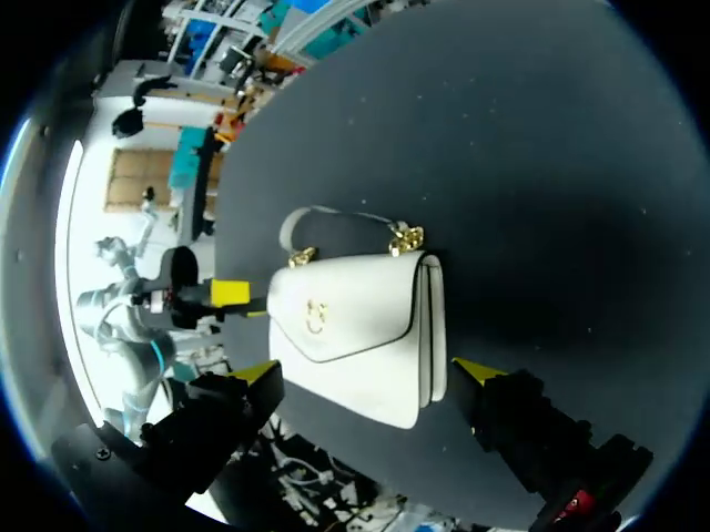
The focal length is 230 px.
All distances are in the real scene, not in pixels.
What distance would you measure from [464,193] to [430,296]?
0.087m

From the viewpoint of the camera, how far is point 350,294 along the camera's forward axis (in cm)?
18.1

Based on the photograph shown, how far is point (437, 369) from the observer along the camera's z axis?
0.177 meters

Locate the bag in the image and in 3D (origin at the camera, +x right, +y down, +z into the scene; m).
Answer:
(355, 334), at (-0.009, 0.044, 0.174)

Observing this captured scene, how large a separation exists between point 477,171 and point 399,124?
98mm

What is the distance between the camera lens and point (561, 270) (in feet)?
0.408

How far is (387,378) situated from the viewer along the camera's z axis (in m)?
0.159

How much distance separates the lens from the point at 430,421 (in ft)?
0.633

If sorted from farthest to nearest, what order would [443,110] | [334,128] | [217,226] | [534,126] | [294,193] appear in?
1. [217,226]
2. [294,193]
3. [334,128]
4. [443,110]
5. [534,126]

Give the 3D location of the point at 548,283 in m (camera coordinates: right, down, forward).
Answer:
(0.129, 0.005, 0.132)

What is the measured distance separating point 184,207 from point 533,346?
68.35 inches

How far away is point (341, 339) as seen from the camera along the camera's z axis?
0.603 ft

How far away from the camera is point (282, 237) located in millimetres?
316

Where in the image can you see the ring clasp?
[316, 316]

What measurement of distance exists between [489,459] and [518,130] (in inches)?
11.51

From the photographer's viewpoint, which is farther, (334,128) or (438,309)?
(334,128)

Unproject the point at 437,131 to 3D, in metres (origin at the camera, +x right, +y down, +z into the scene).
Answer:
(0.064, -0.132, 0.178)

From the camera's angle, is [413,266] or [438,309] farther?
[438,309]

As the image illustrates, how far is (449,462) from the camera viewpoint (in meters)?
0.176
